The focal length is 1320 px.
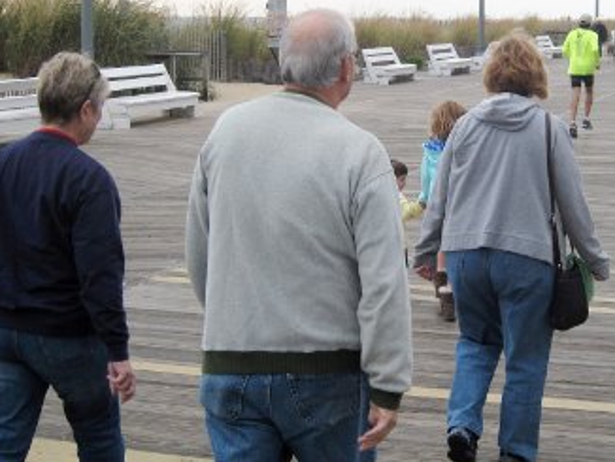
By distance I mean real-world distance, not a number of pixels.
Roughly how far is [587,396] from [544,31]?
211ft

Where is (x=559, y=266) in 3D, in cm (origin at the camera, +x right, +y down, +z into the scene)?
(98, 14, 512)

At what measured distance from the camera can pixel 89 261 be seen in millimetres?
4027

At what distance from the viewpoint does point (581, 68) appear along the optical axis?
1889 cm

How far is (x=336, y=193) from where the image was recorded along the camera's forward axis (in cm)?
332

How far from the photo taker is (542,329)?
5.17 meters

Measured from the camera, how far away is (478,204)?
5.13m

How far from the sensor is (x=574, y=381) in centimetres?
665

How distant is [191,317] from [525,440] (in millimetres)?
3262

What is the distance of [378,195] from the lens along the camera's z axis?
3.31 meters

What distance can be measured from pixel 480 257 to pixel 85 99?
1735mm

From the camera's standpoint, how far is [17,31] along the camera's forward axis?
78.6 feet

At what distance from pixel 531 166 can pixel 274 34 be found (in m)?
29.0

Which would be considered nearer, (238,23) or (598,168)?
(598,168)

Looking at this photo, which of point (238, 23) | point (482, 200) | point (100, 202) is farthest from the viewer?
point (238, 23)

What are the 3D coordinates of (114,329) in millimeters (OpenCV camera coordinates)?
(-579, 293, 4057)

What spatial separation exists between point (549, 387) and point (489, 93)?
1779 millimetres

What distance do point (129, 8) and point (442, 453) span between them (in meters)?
21.4

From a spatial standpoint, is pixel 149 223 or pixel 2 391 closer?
pixel 2 391

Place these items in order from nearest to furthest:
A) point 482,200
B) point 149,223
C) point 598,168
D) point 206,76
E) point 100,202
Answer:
point 100,202 → point 482,200 → point 149,223 → point 598,168 → point 206,76

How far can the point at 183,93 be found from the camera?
21870 mm

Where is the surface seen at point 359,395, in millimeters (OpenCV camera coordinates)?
(136, 424, 3452)

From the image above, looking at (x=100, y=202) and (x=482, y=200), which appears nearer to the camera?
(x=100, y=202)
